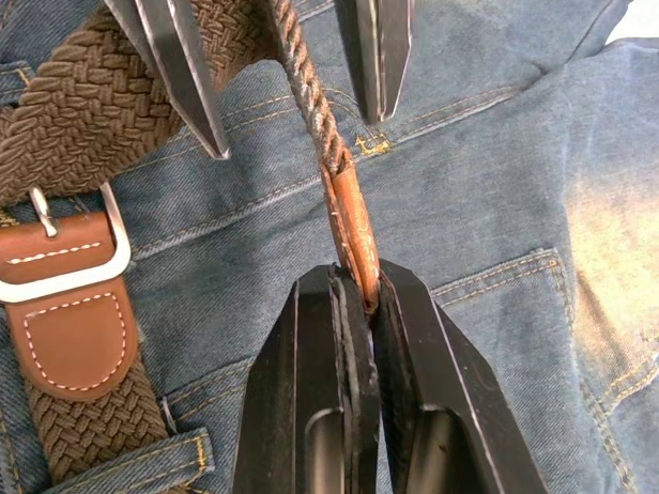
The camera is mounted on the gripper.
Operator: From the camera, how far is the surface at (x=142, y=222), in cm? A rough figure will do. Write numbers in words.
Robot: sixteen centimetres
Operator: Who's farther from the camera here, the surface at (x=141, y=256) or the surface at (x=328, y=375)?
Robot: the surface at (x=141, y=256)
Operator: Measured from the camera, is the surface at (x=351, y=296) farther than the surface at (x=517, y=4)? True or false?
Robot: false
Operator: How far are the surface at (x=468, y=361) and the surface at (x=142, y=222) from each other, in cm? A rough figure will do. Write numbers in words.
Robot: fourteen centimetres
Operator: Please report the distance between the lens and the surface at (x=401, y=297). In cm, please. A rough figure will do. Write numbers in words.
Robot: eight centimetres
